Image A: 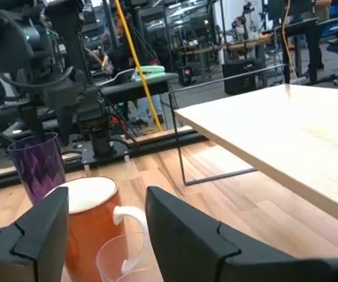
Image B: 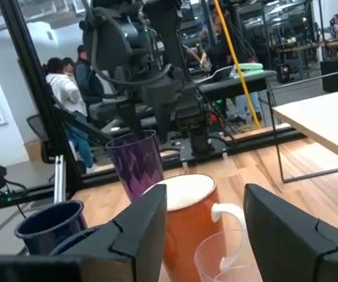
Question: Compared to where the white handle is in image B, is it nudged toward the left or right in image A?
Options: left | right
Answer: left

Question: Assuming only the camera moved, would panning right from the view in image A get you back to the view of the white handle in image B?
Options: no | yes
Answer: no

